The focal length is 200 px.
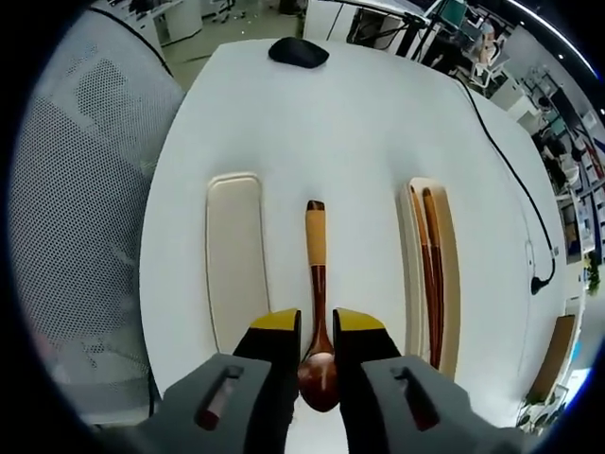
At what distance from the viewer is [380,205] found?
186 millimetres

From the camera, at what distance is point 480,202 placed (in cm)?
21.1

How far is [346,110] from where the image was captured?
0.22m

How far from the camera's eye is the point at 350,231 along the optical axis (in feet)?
0.57

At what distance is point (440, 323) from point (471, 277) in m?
0.08

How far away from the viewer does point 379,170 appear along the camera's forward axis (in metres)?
0.20

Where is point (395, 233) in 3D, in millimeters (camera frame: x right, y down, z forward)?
(81, 11, 180)

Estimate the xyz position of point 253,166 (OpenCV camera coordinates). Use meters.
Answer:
(-0.056, -0.053, 0.183)

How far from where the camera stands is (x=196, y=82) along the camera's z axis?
21.9cm

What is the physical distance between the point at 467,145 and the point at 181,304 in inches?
17.40

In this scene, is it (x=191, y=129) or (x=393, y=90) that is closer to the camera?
(x=191, y=129)

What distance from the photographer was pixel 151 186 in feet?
0.54

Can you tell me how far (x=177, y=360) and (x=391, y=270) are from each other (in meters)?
0.22

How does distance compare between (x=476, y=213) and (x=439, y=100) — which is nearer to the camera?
(x=476, y=213)

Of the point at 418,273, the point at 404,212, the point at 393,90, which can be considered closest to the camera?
the point at 418,273

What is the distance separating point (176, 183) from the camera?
169mm

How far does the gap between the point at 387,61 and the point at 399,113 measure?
0.19 m

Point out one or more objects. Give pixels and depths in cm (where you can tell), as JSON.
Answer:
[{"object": "white table", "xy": [321, 123], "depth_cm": 20.9}, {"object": "wooden spoon", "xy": [317, 274], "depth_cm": 15.8}, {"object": "black mouse", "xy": [298, 52], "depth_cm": 22.7}, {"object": "cream tray", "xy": [234, 255], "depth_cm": 15.7}, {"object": "mesh chair", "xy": [85, 189]}, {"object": "wooden case", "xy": [452, 274], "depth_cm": 15.4}]
